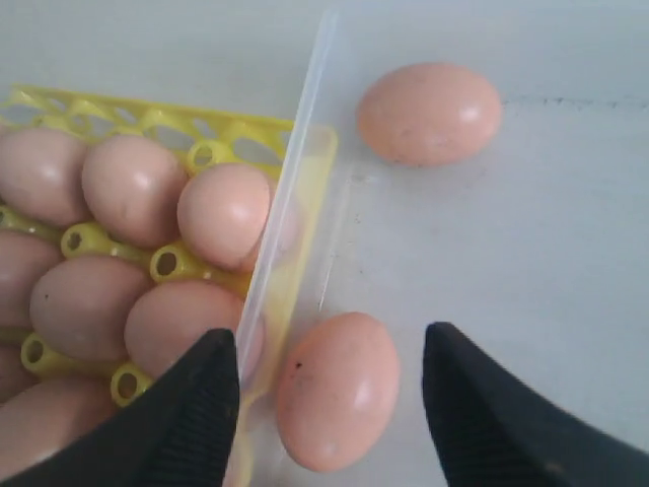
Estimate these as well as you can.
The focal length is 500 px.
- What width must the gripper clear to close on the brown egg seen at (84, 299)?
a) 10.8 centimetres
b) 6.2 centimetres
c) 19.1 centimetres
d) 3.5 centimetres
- d) 3.5 centimetres
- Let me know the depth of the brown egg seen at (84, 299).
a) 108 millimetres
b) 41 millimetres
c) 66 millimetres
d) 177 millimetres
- d) 177 millimetres
